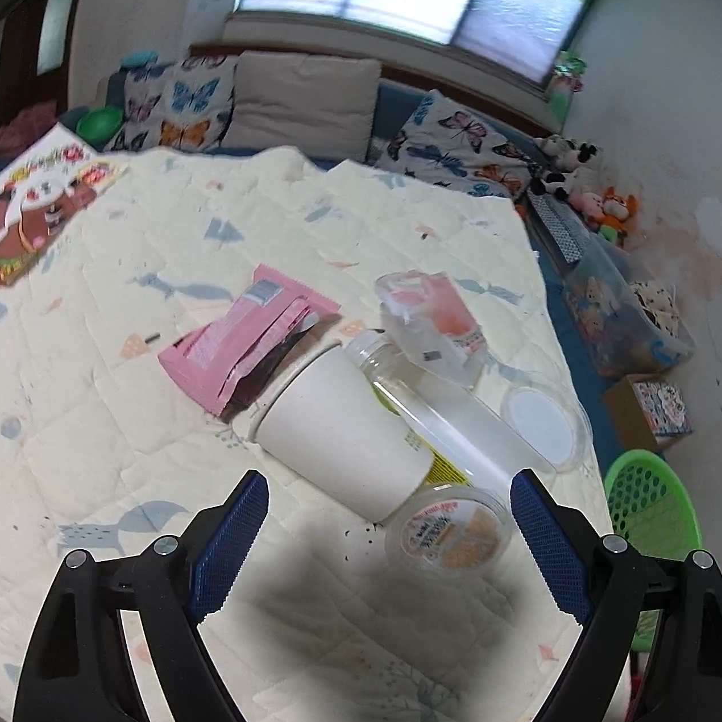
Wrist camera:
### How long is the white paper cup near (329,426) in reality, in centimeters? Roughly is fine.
8 centimeters.

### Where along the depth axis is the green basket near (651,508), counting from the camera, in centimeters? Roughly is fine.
40 centimeters.

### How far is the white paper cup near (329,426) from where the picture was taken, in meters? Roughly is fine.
0.17 meters.

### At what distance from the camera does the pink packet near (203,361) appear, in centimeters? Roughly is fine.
19 centimeters.

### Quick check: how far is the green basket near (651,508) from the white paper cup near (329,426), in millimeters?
525 millimeters.

